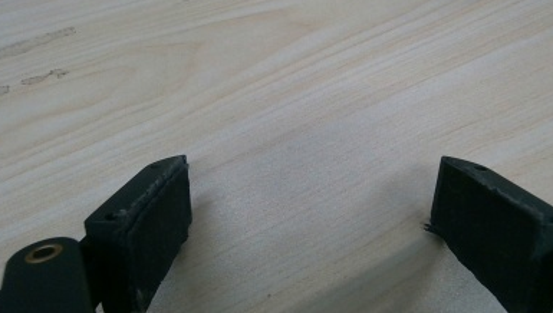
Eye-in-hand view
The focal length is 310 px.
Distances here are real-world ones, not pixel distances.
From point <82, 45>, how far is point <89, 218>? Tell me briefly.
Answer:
Somewhere around 165 millimeters.
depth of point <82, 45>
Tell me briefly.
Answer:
I'd estimate 189 millimeters.
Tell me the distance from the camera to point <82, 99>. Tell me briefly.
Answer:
Roughly 170 millimeters from the viewpoint.
